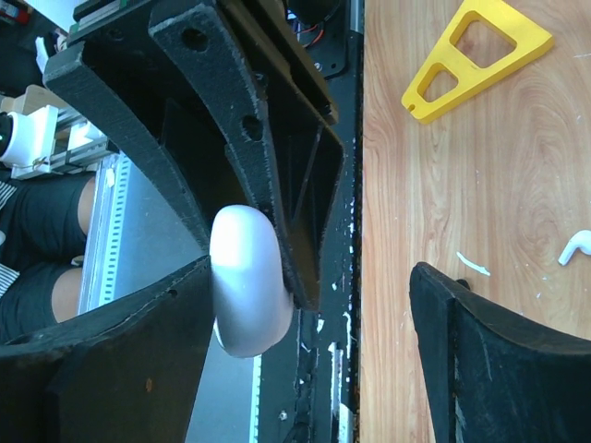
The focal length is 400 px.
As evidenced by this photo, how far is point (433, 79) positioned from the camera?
15.09 inches

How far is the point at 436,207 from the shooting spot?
1.181 ft

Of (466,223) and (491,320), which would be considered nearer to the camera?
(491,320)

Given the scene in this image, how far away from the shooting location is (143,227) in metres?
0.667

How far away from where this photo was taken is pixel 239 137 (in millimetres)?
140

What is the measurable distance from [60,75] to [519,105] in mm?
337

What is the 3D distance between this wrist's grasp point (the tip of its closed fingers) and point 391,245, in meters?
0.250

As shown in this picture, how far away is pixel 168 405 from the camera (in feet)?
0.346

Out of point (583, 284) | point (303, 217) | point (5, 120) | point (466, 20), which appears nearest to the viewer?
point (303, 217)

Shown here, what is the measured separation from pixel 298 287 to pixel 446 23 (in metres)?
0.354

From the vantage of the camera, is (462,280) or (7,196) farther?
(7,196)

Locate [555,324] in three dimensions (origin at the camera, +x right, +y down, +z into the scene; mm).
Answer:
(198, 79, 284)

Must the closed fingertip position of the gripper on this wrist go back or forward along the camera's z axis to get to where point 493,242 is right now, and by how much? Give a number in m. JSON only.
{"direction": "forward", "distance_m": 0.173}

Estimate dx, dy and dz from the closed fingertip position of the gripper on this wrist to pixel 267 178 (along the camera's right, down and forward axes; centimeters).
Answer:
(-1.7, -3.3, -0.5)

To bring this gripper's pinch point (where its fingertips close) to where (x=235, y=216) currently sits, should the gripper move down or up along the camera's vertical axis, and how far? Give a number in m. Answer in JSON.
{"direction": "up", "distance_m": 0.019}

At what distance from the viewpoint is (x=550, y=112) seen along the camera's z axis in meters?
0.310

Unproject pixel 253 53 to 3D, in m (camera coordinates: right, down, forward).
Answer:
(-0.014, -0.056, 0.132)

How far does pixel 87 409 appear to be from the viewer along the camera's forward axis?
0.072 metres

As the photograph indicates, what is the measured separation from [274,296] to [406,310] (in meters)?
0.250

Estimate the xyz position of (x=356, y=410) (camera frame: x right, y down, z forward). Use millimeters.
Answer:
(60, 184, 382)

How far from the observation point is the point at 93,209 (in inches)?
31.16

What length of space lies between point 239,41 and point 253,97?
1.8 cm

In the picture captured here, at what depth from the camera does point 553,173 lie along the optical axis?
302 mm

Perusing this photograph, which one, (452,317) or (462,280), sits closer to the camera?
(452,317)

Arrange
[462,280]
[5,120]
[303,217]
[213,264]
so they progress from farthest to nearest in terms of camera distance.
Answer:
[5,120] > [462,280] > [303,217] > [213,264]

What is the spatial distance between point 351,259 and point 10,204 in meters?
0.869

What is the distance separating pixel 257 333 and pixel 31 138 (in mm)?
959
